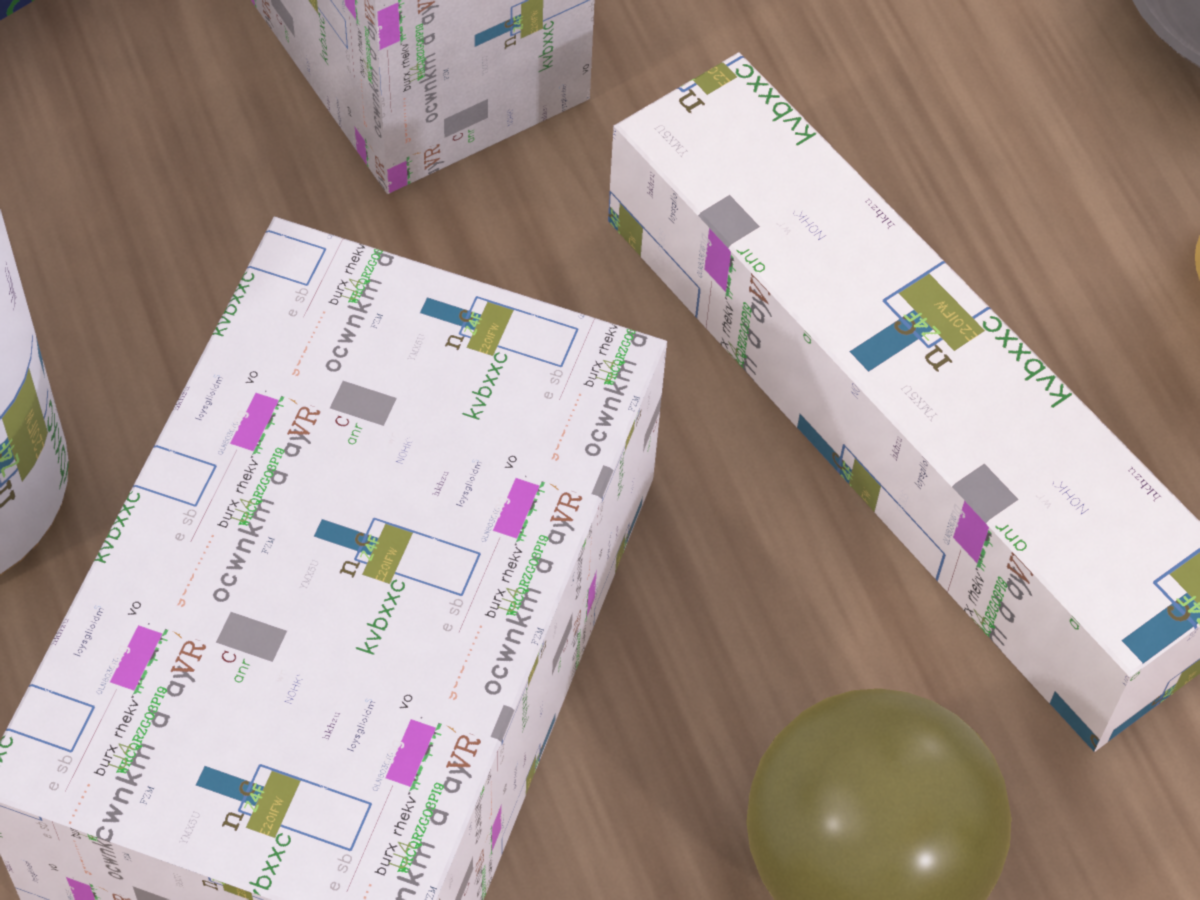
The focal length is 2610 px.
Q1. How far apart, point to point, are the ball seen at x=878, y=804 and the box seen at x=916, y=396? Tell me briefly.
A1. Best guess: 110mm.

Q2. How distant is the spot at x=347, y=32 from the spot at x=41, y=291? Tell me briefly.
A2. I'd say 102mm.

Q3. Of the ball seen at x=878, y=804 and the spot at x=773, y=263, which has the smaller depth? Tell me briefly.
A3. Pretty sure it's the ball seen at x=878, y=804.

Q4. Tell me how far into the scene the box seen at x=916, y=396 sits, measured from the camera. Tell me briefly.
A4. The camera is 603mm from the box seen at x=916, y=396.

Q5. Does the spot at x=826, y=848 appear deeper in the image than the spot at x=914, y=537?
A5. No.

